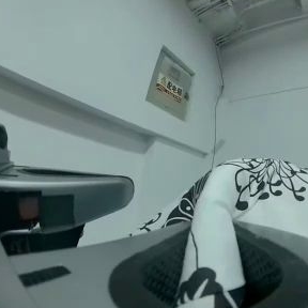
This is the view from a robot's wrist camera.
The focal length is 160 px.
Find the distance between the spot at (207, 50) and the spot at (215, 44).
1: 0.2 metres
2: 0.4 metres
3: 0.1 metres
1
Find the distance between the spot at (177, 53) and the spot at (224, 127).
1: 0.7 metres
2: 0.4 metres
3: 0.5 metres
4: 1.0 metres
1
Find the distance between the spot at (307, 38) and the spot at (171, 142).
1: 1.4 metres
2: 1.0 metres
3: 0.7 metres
1
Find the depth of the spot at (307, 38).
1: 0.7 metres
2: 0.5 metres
1
